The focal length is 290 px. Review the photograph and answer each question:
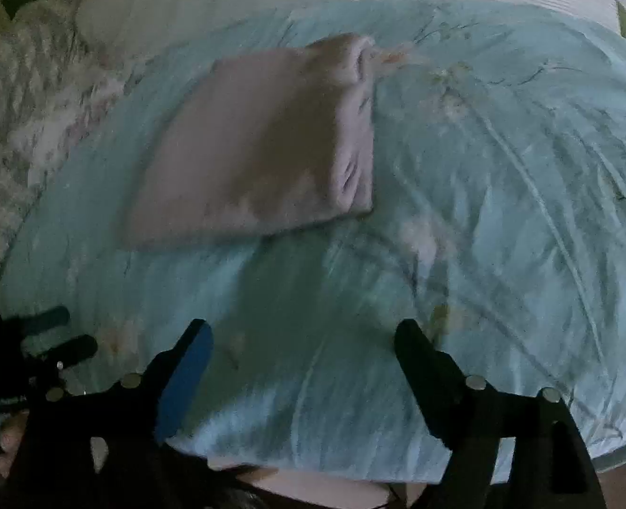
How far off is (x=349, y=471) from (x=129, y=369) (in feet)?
0.572

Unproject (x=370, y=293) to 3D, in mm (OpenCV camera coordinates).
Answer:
(30, 20, 147)

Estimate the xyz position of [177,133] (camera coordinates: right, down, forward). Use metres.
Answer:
(-0.137, -0.122, 0.255)

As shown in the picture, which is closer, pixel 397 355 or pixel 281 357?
pixel 397 355

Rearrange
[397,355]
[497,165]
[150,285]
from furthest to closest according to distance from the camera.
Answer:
[150,285] → [497,165] → [397,355]

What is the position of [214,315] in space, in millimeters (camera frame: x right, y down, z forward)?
(-66, 41, 184)

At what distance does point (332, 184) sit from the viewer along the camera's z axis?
6.05 inches

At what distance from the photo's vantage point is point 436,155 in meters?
0.182

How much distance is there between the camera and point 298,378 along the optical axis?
137 mm

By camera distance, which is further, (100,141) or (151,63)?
(151,63)

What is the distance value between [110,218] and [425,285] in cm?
32.6

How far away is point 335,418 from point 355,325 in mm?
47

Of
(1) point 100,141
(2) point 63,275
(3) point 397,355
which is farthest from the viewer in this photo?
(1) point 100,141

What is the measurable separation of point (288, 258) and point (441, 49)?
0.329m

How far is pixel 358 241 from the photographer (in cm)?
16.7

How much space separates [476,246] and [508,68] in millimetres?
259

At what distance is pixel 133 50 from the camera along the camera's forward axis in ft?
1.829

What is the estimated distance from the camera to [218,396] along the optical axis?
0.502 ft

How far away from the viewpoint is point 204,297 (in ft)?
0.633

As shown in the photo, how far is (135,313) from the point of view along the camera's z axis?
20.0 cm

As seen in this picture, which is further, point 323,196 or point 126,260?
point 126,260

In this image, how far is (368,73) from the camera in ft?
0.790

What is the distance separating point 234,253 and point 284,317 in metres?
0.068
